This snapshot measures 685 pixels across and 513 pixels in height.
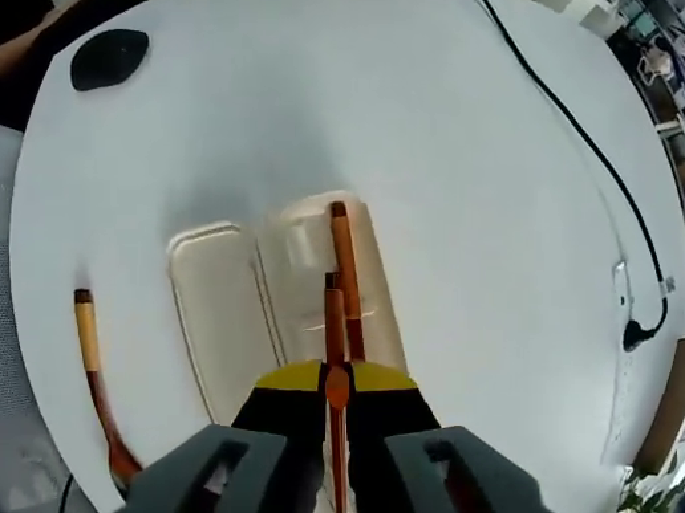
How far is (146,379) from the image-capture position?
130 millimetres

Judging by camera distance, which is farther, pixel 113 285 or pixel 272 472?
pixel 113 285

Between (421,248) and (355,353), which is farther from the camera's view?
(421,248)

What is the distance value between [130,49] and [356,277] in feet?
0.831

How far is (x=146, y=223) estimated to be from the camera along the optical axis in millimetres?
142

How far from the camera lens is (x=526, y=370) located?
16.4cm

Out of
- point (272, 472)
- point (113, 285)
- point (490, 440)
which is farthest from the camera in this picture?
point (490, 440)

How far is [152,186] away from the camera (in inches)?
5.71

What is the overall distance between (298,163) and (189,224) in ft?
0.244

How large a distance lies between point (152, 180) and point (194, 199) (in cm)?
3.7

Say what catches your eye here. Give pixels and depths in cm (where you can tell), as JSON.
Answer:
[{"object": "wooden spoon", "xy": [97, 378]}, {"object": "black cable", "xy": [574, 123]}, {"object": "mouse", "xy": [110, 60]}, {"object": "open cream cutlery case", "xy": [217, 325], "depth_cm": 14.0}]

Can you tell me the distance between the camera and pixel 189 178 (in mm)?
149

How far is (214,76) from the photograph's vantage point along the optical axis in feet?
0.523

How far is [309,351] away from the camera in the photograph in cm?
14.2

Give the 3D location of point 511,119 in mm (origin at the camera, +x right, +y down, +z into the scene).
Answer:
(148, -115, 191)

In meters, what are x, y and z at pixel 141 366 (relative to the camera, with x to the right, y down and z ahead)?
(-0.122, 0.071, 0.131)

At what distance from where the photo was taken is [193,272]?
14.1cm

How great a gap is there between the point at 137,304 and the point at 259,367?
0.276 ft
